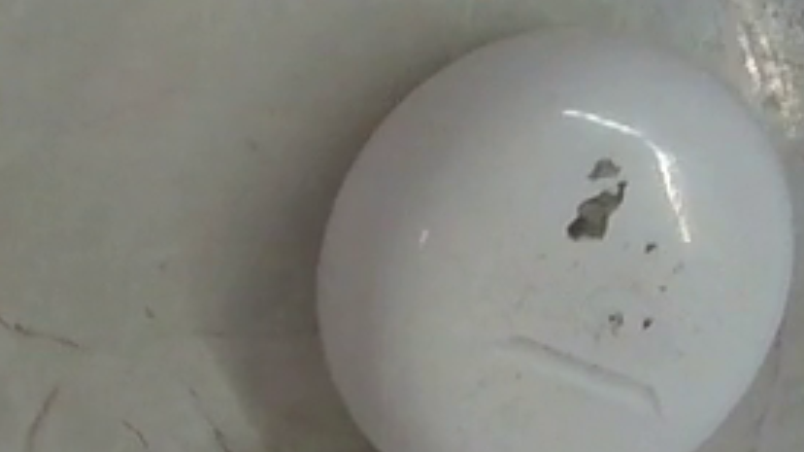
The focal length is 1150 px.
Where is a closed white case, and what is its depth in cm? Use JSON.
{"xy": [554, 269], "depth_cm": 10.4}
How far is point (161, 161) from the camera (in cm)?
11.1
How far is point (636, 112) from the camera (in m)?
0.102
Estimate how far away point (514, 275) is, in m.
0.103
